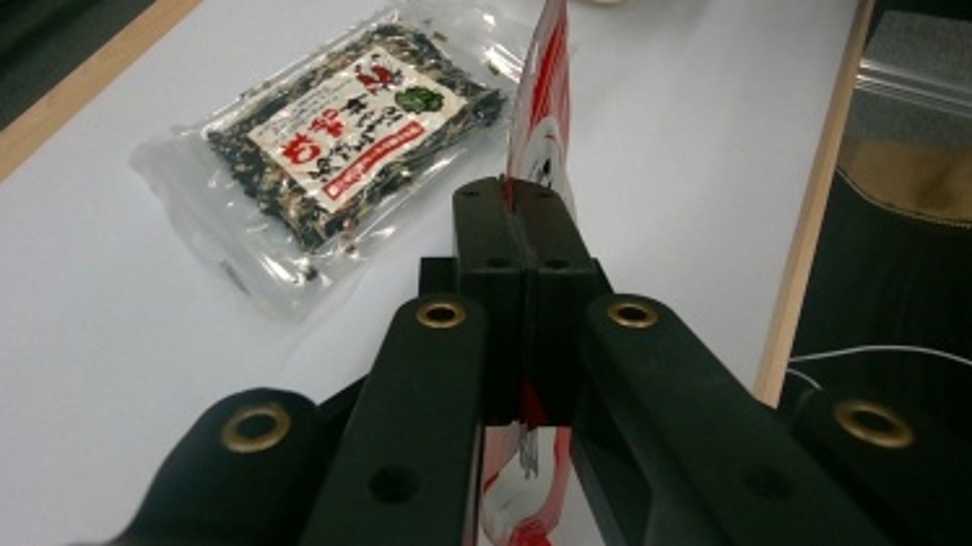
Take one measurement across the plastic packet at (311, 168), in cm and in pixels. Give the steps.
True span ≈ 27.4 cm
Edge pixels: (192, 248), (525, 26)
Span in the image = √((525 - 192)² + (248 - 26)²) = 400 px
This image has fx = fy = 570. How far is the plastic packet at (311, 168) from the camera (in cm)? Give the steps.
Distance = focal length · true span / span in the image = 570 · 27.4 / 400 = 39.0 cm
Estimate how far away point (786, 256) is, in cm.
32.3
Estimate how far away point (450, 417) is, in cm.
6.1
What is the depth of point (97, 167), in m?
0.401
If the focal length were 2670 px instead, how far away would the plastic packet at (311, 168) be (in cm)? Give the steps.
Distance = focal length · true span / span in the image = 2670 · 27.4 / 400 = 182.9 cm
